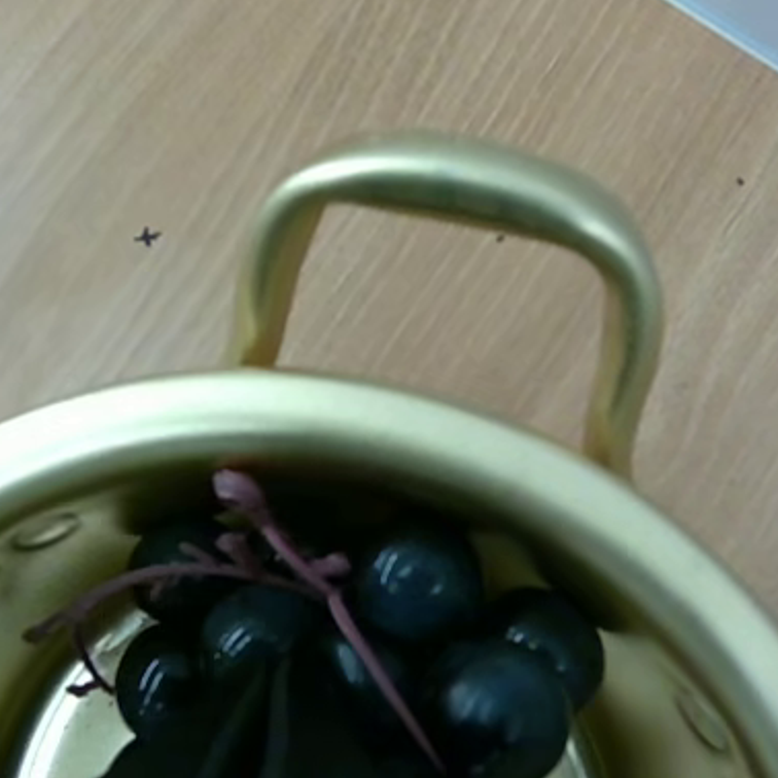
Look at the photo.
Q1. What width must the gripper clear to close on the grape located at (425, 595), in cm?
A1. 1.8

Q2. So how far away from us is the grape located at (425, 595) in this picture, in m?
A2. 0.108

